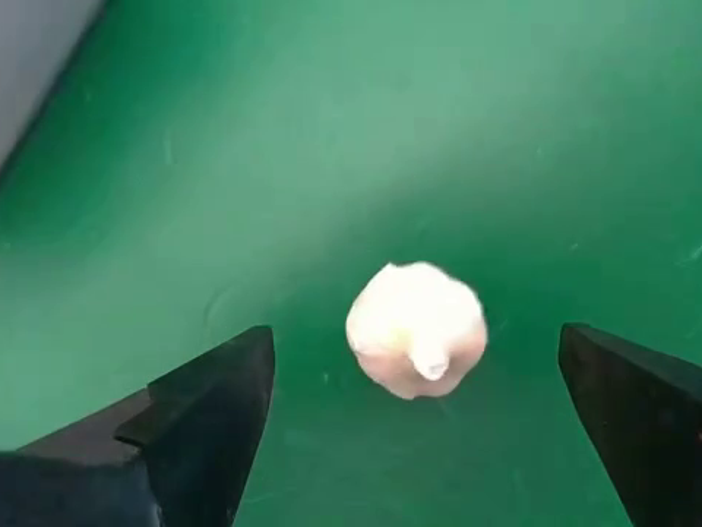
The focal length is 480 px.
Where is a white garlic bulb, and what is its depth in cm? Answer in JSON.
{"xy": [414, 330], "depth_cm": 12.1}
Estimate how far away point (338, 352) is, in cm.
14.6
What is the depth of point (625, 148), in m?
0.139
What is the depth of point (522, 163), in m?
0.140
